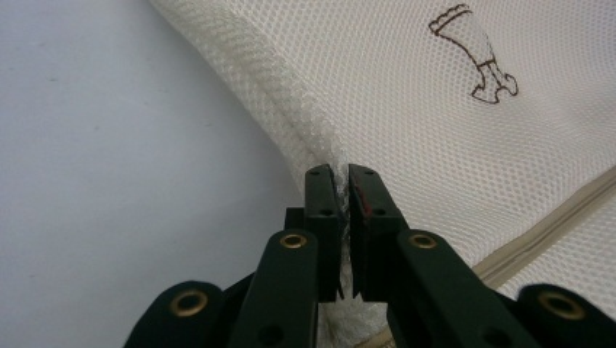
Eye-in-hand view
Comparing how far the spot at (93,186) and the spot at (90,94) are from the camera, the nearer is the spot at (93,186).
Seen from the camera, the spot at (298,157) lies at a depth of 5.2 inches.
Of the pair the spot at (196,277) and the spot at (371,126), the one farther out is the spot at (371,126).
